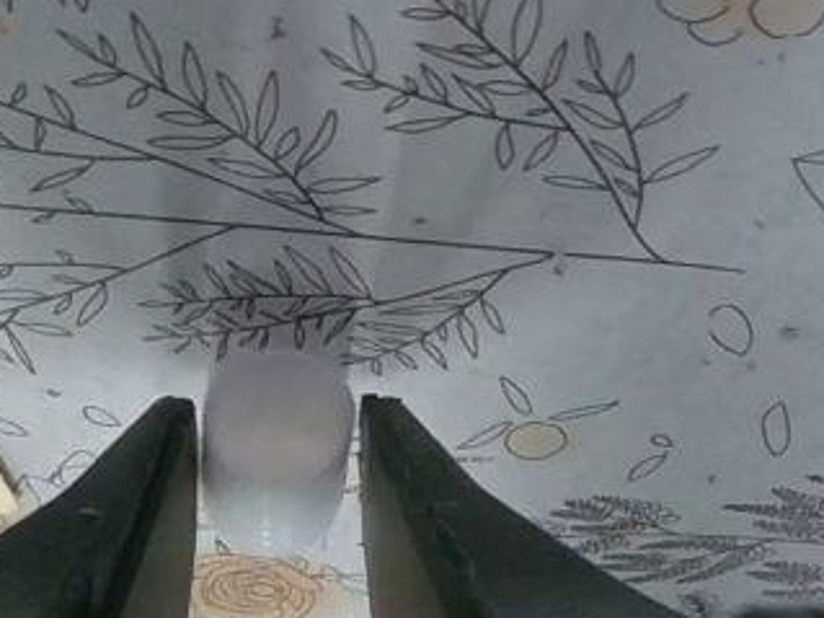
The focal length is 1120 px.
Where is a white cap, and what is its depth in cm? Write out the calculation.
Position in the image: (280, 427)
Opposite edges: (277, 350), (277, 552)
Size in the image = 552 - 350 = 202 px
Real size ≈ 2.7 cm
Distance = focal length · real size / size in the image = 1120 · 2.7 / 202 = 15.0 cm
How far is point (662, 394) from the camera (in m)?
0.16
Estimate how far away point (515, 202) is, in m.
0.13
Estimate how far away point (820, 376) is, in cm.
15.5
